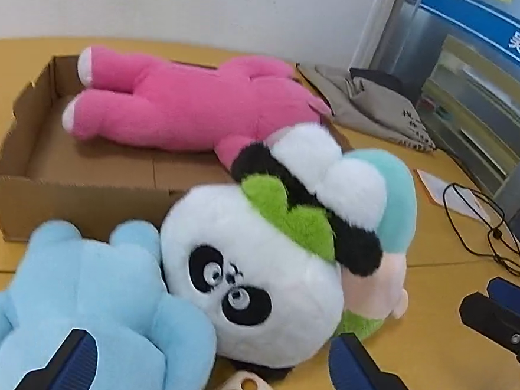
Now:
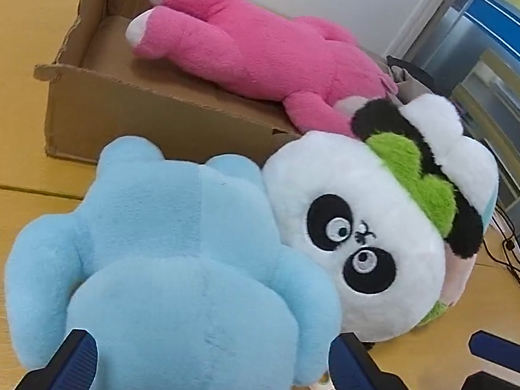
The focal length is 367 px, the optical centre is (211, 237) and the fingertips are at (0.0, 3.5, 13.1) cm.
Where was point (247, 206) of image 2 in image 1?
[123, 270]
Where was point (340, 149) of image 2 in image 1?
[212, 201]
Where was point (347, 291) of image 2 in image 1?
[229, 326]
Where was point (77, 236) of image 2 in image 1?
[5, 307]
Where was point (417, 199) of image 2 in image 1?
[287, 233]
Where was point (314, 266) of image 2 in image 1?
[191, 309]
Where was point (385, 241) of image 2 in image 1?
[253, 278]
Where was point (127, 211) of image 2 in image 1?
[34, 286]
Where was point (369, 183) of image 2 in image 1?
[236, 228]
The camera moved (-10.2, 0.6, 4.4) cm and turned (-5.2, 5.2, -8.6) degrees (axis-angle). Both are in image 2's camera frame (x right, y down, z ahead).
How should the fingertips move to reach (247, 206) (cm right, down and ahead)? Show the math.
In image 1: (123, 270)
Lens distortion: small
Without the rotation = (123, 270) rotated by (5.2, -5.2, 8.6) degrees = (86, 221)
Disparity in x = 86 - 247 = -161 px
Pixels from centre = 86 - 211 = -125 px
Depth = (focal length * move right - pixels from centre * move ahead) / disparity = (367 * (-10.2) - (-125) * 4.4) / (-161) = (-3743.4 - (-550)) / (-161) = -3193.4 / (-161) = 19.8 cm
Right of the camera = (x - centre x) * depth / focal length = (247 - 211) * 19.8 / 367 = 1.9 cm
Down from the camera = (y - centre y) * depth / focal length = (206 - 237) * 19.8 / 367 = -1.7 cm
Offset = (right, down, depth) - fingertips = (1.9, -1.7, 19.8) - (0.0, 3.5, 13.1) = (1.9, -5.2, 6.7) cm
If I closed now, would that point be between the fingertips? no
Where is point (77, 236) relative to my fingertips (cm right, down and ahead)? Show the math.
In image 1: (5, 307)
Lens distortion: too large to triangulate
Depth ~ 16.3 cm
Right of the camera ~ -6.3 cm
Down from the camera ~ 0.0 cm
Offset = (right, down, depth) - fingertips = (-6.3, 0.0, 16.3) - (0.0, 3.5, 13.1) = (-6.3, -3.5, 3.2) cm
If I closed now, would that point be between the fingertips? no
